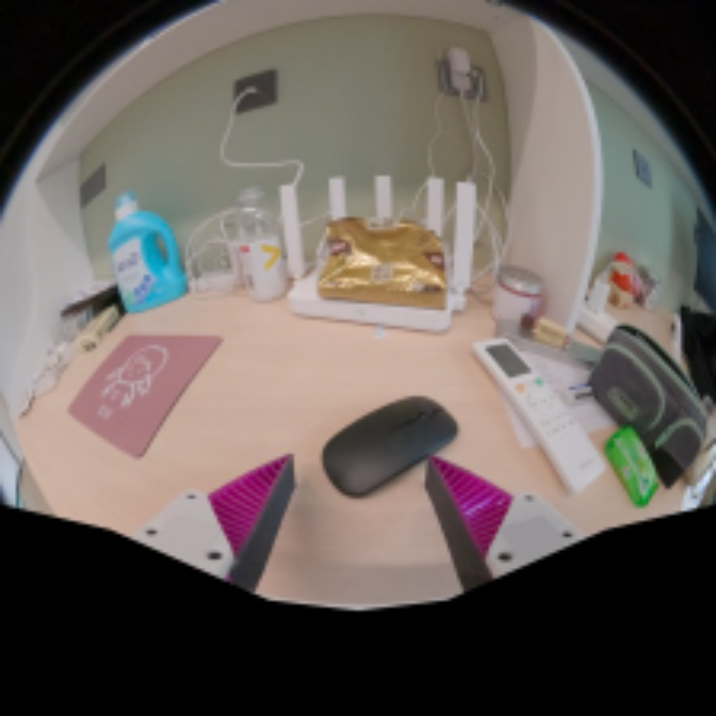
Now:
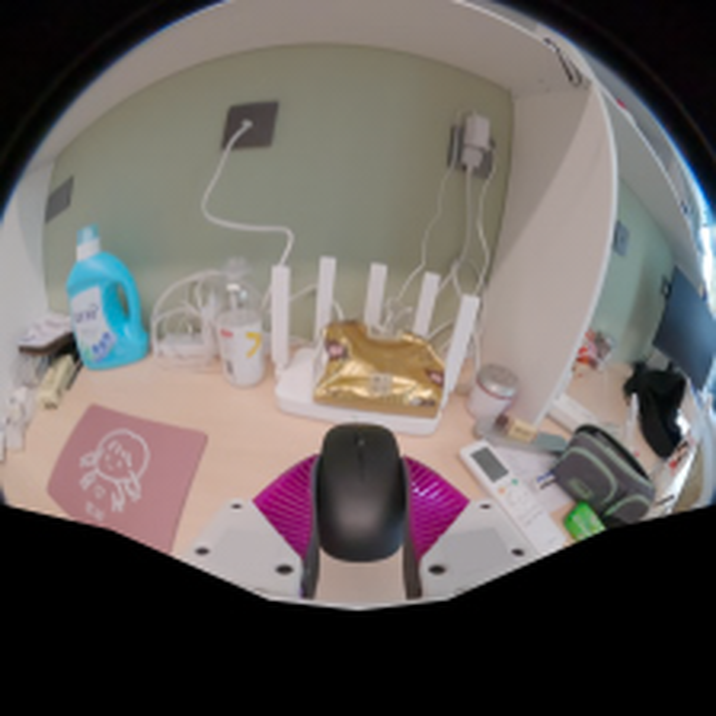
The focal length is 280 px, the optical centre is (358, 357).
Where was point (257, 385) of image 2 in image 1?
[278, 298]
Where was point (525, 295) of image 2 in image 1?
[539, 196]
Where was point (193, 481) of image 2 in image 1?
[198, 373]
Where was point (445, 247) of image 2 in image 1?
[457, 164]
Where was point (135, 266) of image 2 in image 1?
[173, 220]
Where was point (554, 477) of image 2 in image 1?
[591, 390]
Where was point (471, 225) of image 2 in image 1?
[478, 142]
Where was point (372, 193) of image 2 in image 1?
[374, 123]
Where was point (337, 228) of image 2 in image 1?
[347, 156]
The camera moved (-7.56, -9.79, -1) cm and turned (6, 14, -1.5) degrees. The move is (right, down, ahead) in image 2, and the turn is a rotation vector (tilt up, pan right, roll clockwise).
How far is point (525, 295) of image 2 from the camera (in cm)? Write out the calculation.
Same point in image 1: (539, 196)
Lens distortion: too large to triangulate
Estimated depth ≈ 38.4 cm
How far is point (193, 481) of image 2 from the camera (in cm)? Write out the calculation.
Same point in image 1: (198, 373)
Lens distortion: too large to triangulate
Estimated depth ≈ 25.2 cm
